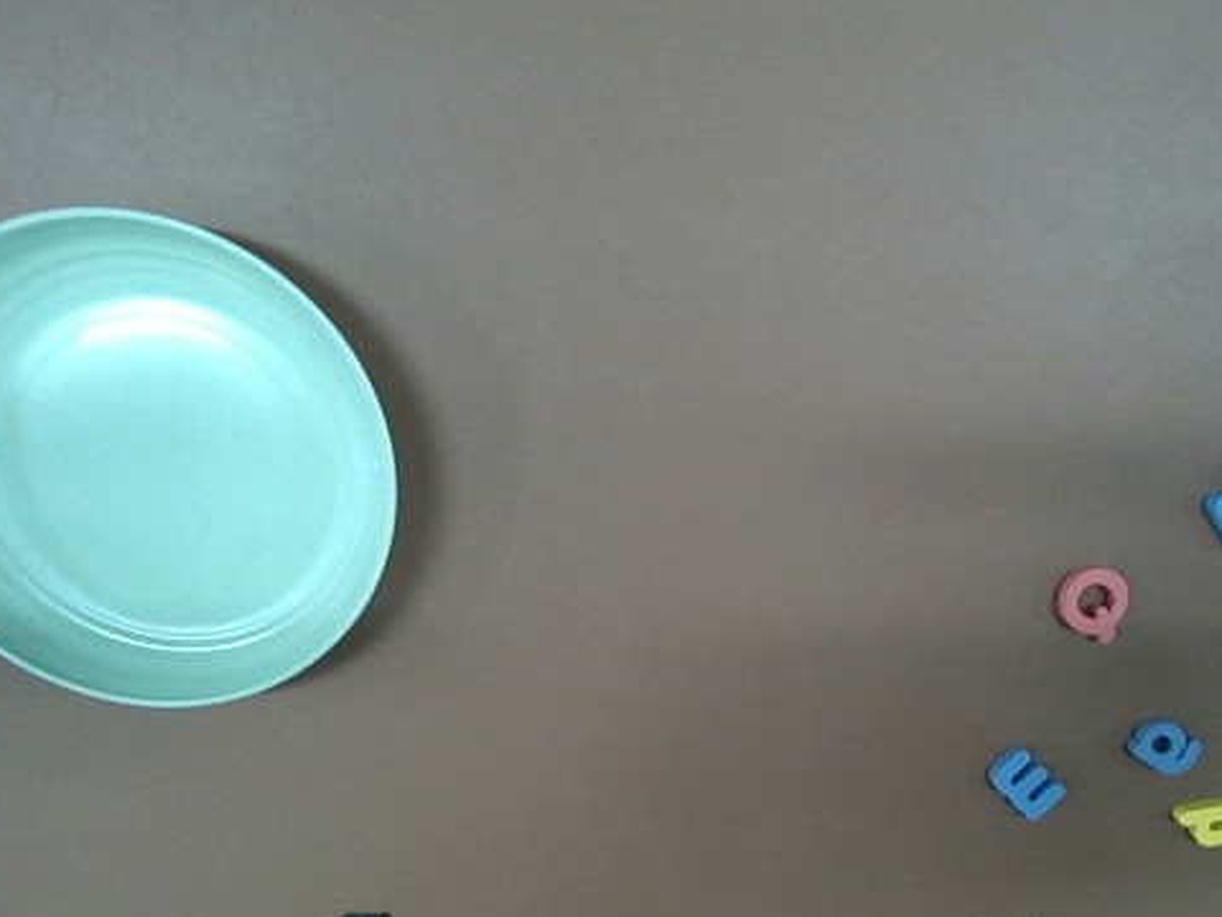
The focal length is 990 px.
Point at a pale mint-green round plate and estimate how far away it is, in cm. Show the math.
Position in the image: (161, 464)
Edges: (161, 217), (161, 704)
Size in pixels = 704 - 217 = 487 px
Real size ≈ 19.6 cm
Depth = focal length × real size / size in pixels = 990 × 19.6 / 487 = 39.8 cm
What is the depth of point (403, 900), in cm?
48.5
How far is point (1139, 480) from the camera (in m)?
0.460
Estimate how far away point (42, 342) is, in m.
0.392
